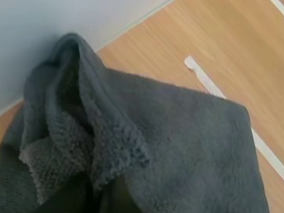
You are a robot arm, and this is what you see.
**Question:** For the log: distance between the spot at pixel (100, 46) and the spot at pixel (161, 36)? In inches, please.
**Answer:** About 2.6 inches, straight-line.

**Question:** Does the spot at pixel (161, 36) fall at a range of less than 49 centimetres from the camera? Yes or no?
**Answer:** yes

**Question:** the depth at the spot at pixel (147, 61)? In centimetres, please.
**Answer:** Around 29.1 centimetres.

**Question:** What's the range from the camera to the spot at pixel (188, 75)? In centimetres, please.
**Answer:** About 30.2 centimetres from the camera.

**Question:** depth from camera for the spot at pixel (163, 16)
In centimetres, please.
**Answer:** Close to 31.2 centimetres.

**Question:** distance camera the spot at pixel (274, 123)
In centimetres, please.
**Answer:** Its depth is about 32.2 centimetres.

